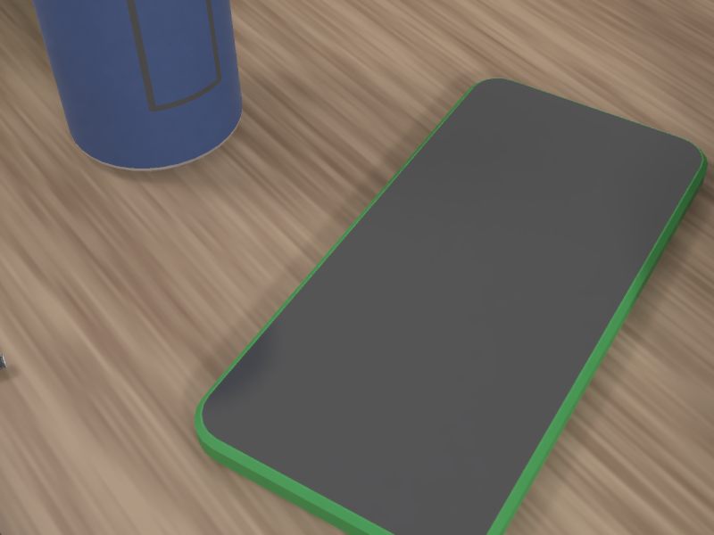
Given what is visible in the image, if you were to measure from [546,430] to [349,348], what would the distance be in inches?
2.00

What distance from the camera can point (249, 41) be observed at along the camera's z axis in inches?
13.87

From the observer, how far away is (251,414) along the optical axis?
0.785 feet

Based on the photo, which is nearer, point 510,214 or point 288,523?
point 288,523

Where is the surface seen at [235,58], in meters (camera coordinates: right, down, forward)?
(-0.036, -0.061, 0.305)

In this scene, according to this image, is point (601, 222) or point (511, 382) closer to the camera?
point (511, 382)

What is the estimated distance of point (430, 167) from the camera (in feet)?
0.969

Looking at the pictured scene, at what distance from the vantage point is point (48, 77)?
34.1cm

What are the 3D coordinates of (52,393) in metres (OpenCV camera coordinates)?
(-0.074, 0.031, 0.254)

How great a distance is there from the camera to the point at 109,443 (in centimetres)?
24.4

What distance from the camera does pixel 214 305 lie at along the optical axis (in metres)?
0.273

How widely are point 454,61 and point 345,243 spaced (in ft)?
0.319

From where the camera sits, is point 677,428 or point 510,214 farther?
point 510,214

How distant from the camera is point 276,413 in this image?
0.785ft

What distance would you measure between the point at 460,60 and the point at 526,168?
65 millimetres

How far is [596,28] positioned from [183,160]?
5.91 inches

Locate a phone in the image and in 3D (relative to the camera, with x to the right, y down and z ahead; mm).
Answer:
(455, 318), at (24, 13, 257)

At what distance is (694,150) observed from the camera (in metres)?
0.298
